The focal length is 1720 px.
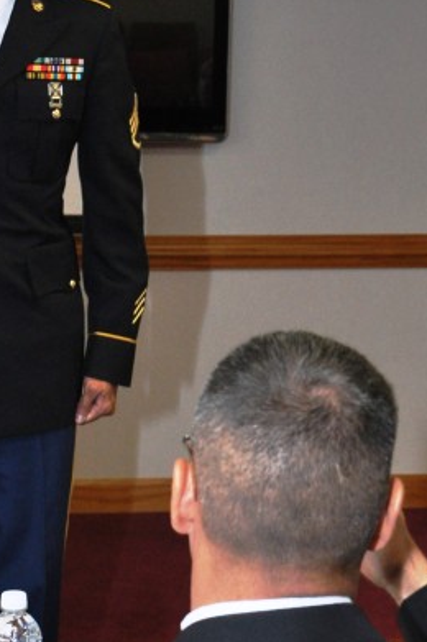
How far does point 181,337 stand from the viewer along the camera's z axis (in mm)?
5398

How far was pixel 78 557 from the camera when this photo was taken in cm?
500

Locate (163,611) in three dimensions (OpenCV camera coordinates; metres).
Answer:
(-0.13, 0.77, 4.54)

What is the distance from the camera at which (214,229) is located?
5395 millimetres

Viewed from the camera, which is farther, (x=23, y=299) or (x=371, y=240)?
(x=371, y=240)

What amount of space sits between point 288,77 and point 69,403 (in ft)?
8.64

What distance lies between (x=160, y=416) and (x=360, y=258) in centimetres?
81

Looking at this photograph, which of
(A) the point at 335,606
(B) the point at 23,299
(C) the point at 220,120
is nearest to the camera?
(A) the point at 335,606

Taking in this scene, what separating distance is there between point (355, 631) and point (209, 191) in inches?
166

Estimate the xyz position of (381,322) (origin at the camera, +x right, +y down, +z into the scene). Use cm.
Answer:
(54, 1, 557)

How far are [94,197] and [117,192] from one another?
45 millimetres

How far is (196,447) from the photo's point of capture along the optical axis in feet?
4.24

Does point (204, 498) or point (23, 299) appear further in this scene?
point (23, 299)

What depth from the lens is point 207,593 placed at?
4.12 ft

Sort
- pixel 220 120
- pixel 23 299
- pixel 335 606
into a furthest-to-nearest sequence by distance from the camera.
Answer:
pixel 220 120
pixel 23 299
pixel 335 606

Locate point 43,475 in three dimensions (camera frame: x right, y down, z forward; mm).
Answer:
(-287, 261, 2893)

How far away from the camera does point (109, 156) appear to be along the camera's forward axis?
298 centimetres

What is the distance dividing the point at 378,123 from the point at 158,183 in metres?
0.73

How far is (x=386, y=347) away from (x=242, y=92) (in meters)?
0.94

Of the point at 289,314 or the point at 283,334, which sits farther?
the point at 289,314

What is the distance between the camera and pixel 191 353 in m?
5.41

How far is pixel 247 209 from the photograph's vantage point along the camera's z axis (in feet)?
17.8

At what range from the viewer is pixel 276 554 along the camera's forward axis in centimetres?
124
